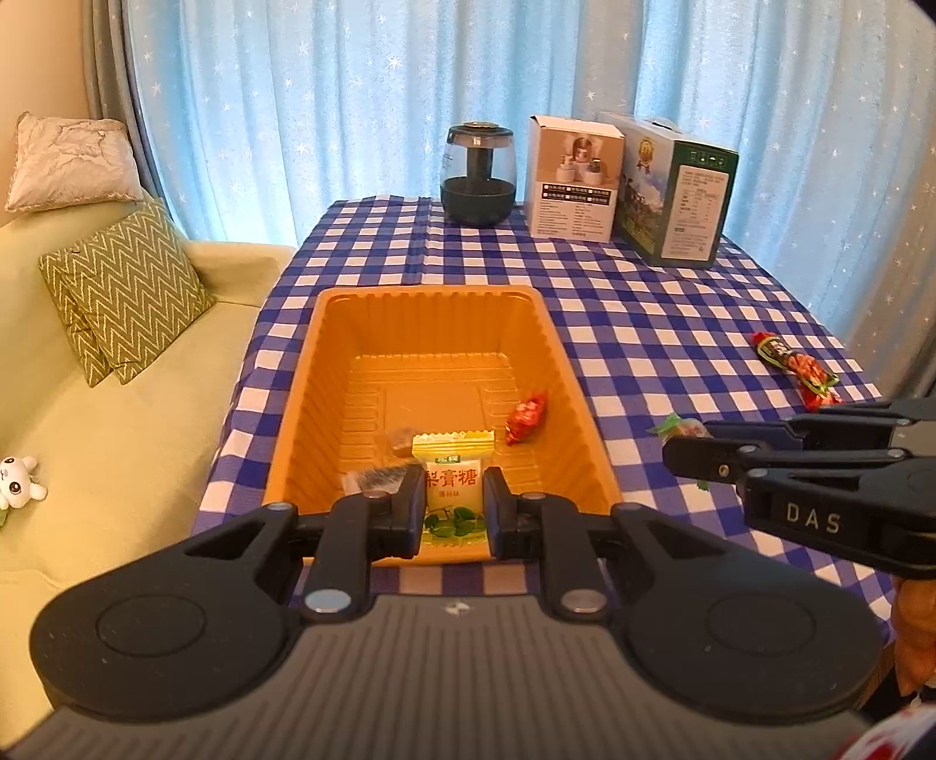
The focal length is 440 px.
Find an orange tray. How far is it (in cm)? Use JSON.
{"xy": [420, 357], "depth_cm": 44.4}
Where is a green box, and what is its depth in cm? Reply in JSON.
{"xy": [677, 180], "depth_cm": 52.9}
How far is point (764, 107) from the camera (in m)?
0.668
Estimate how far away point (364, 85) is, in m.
0.845
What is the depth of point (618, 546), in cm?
8.5
